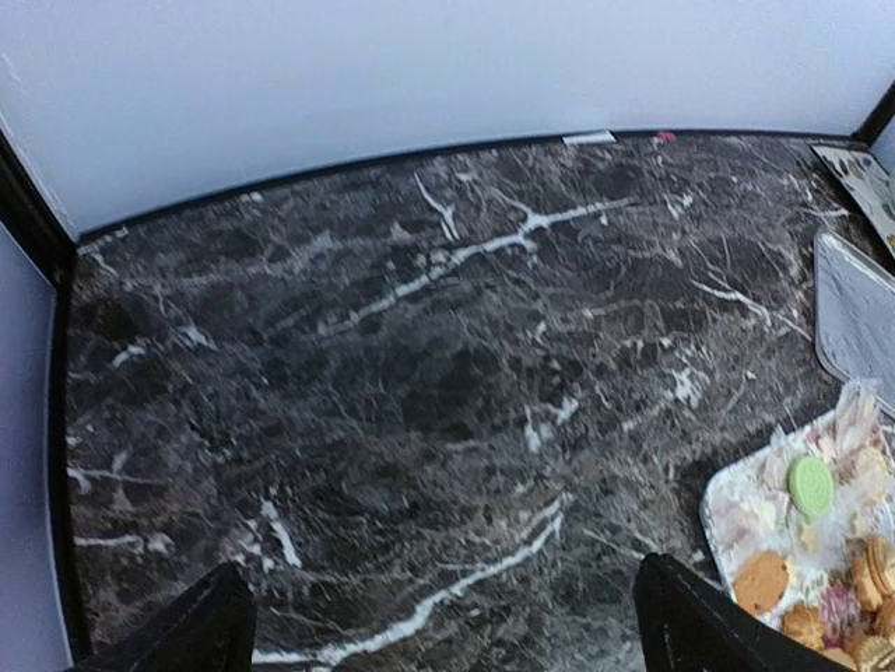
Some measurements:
- If each half of the frame held a separate inventory, which half's inventory, right or left, would contain the green round cookie near column 808, row 475?
- right
- A person stands in front of the camera, facing it. Which of their hands, left or right, is nearer to the small orange-brown cookie near column 760, row 587?
- left
- Say the small orange-brown cookie near column 760, row 587 is blown rightward. Does it drift toward the edge or the middle of the image?
- the edge
